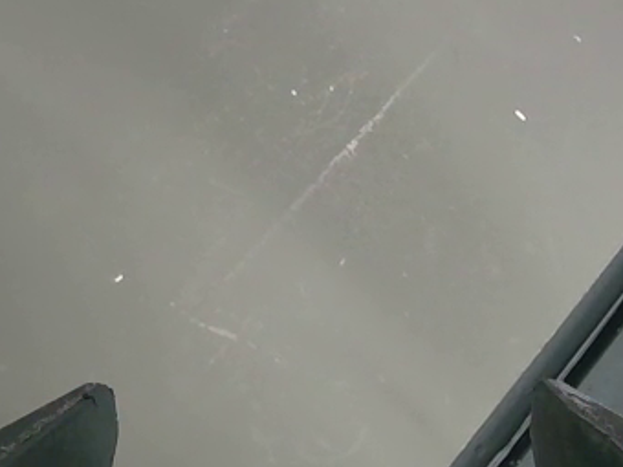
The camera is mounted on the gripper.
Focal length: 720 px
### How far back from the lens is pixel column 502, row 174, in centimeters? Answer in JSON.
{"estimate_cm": 43.3}

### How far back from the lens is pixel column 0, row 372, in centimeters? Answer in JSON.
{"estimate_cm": 33.4}

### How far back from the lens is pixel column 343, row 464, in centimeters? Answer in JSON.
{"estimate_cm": 40.4}

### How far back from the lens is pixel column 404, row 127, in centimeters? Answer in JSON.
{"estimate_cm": 40.6}

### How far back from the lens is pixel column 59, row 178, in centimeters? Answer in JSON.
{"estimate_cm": 34.0}

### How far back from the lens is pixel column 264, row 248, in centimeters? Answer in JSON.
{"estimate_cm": 37.9}

